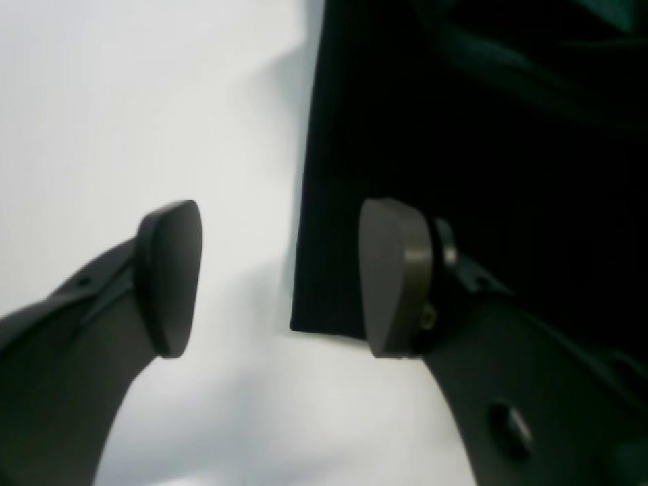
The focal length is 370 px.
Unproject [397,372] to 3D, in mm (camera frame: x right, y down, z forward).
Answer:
(34, 60, 173)

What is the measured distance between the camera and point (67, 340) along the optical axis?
6.2cm

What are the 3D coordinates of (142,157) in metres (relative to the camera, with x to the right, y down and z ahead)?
(-0.097, -0.046, 0.188)

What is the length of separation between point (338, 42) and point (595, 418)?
0.540ft

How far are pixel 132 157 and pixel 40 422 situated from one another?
163 millimetres

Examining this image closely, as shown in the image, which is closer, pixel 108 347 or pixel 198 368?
pixel 108 347

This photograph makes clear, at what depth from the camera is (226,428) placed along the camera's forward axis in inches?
7.24

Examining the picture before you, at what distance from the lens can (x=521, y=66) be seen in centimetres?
17.2

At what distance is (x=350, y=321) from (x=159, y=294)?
0.351ft

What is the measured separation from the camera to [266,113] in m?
0.179

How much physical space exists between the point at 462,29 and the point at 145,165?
6.60 inches

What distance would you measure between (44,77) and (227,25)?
113 millimetres

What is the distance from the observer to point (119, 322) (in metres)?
0.075

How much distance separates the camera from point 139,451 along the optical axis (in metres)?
0.191

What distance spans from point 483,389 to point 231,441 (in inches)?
5.97

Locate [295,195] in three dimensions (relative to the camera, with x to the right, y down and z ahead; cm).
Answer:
(-1.4, -2.3, 17.5)

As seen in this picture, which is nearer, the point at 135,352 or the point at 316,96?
the point at 135,352

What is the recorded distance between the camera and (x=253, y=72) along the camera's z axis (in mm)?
179

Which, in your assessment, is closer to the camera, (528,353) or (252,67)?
(528,353)

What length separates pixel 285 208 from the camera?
17.8 cm

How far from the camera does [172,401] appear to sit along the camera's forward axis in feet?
0.616
